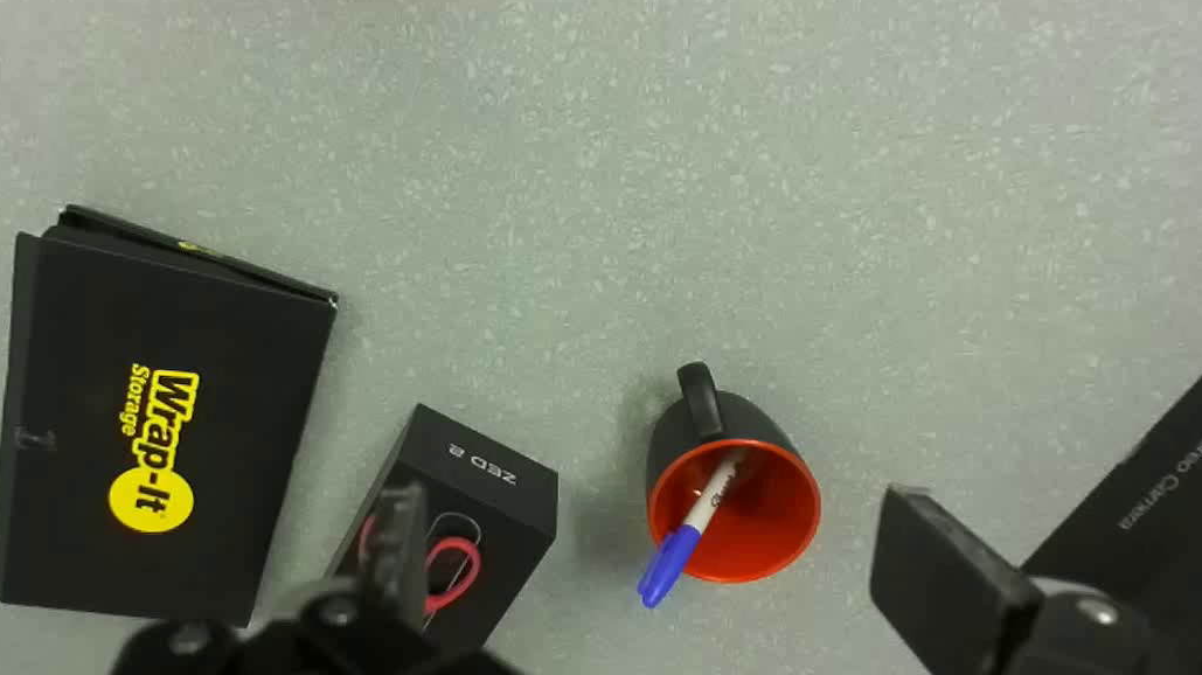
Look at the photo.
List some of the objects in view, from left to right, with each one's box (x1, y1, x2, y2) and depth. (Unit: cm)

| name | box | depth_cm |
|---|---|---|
| black ZED 2 box | [332, 405, 558, 649] | 48.8 |
| blue marker pen | [638, 447, 745, 608] | 45.4 |
| black and orange mug | [646, 362, 820, 583] | 49.4 |

